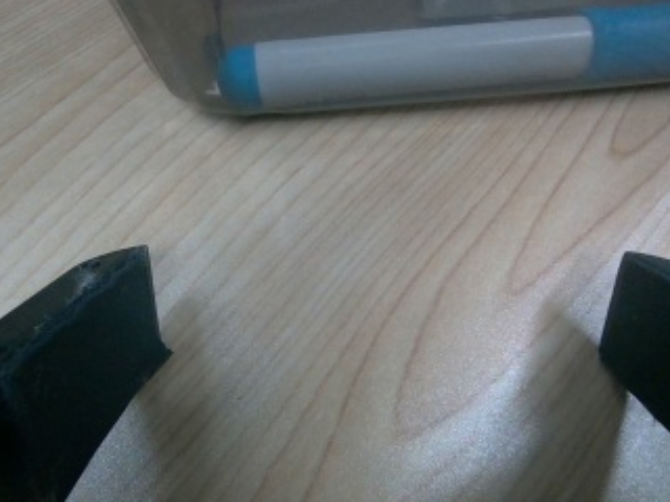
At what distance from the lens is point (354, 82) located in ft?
0.367

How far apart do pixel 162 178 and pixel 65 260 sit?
0.030 metres

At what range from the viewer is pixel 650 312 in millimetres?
74

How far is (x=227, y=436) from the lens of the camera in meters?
0.092

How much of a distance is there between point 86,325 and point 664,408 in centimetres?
9.1

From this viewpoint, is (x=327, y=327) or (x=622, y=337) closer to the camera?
(x=622, y=337)

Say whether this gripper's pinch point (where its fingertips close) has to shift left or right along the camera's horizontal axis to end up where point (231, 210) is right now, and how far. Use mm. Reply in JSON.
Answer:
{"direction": "left", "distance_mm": 36}

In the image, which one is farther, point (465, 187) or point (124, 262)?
point (465, 187)

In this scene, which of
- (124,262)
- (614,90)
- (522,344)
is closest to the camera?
(124,262)

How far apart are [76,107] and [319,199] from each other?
0.073 m

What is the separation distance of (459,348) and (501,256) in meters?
0.025

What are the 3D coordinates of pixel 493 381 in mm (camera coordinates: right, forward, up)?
(34, 96, -28)

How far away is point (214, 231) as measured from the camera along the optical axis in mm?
110

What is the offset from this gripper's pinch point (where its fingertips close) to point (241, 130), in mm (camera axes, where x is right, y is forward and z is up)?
(-35, 9, 40)

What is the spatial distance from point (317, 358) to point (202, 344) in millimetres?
25

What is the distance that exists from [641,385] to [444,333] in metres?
0.037

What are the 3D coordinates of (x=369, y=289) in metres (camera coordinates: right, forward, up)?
(0.008, 0.105, -0.009)

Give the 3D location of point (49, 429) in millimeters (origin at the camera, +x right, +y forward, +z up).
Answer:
(-38, 60, -24)

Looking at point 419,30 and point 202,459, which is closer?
point 202,459

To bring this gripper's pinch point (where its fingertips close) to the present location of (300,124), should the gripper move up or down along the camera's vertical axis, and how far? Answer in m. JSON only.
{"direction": "up", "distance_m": 0.042}

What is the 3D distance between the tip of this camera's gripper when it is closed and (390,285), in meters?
0.009

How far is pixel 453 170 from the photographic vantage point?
0.388 feet

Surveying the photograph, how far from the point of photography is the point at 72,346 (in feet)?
0.210

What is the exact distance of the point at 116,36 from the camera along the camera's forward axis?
13.6 cm

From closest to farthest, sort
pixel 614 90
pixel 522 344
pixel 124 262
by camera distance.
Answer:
pixel 124 262 < pixel 522 344 < pixel 614 90

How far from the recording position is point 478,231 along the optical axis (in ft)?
0.365

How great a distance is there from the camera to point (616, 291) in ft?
0.268
